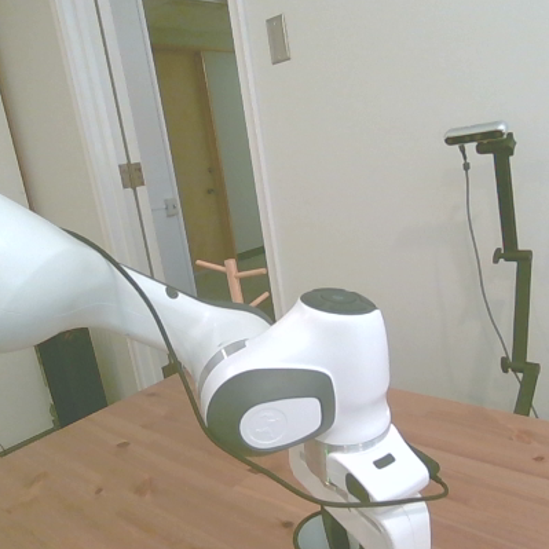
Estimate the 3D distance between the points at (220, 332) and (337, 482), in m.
0.176
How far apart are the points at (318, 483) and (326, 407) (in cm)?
16.5
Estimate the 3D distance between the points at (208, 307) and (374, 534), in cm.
26.8
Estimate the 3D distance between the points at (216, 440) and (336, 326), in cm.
13.8
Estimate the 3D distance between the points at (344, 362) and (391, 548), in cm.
17.1
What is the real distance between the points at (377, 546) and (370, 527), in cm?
1.8
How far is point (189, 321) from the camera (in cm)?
53.3
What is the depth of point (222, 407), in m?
0.440
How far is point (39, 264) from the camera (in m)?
0.368
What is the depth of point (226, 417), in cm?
44.0
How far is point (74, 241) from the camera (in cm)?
41.8
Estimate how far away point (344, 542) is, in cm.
61.5
